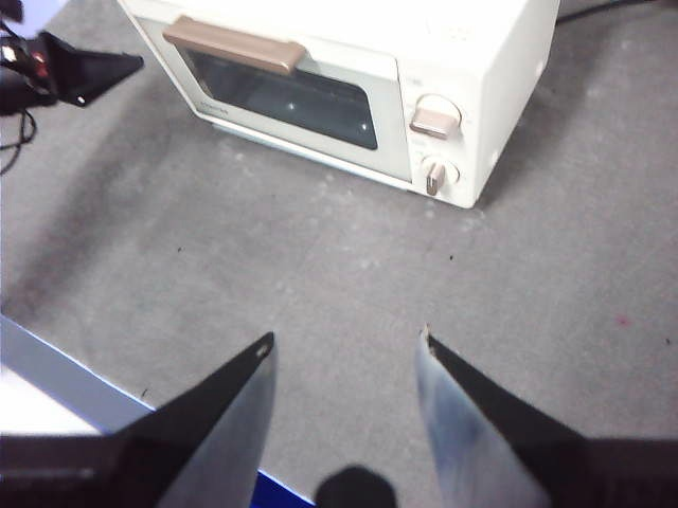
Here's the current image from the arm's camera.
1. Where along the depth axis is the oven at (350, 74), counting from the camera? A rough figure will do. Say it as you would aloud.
Fifteen inches.
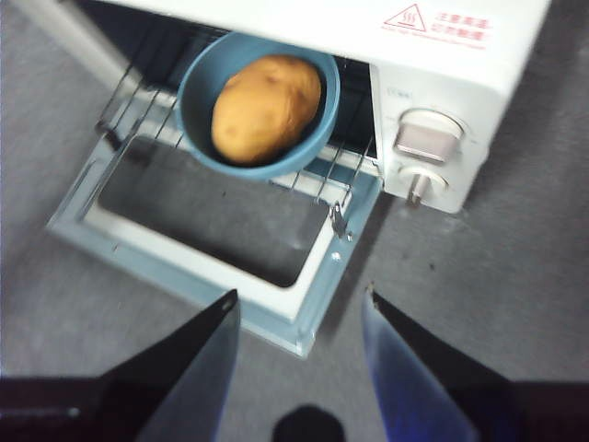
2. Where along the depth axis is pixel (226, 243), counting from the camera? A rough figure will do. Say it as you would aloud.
Sixteen inches.
